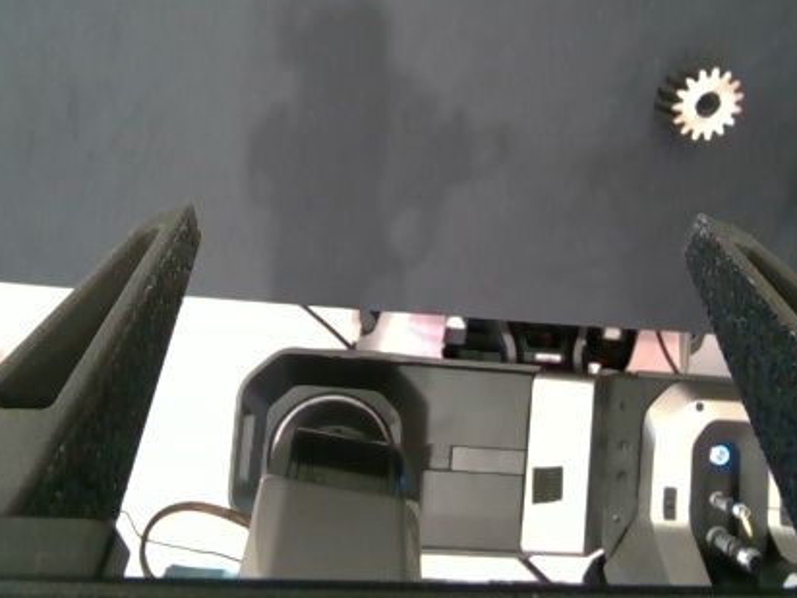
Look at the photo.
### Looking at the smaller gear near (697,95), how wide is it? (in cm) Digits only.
4.4

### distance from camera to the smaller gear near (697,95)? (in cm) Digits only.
36.4

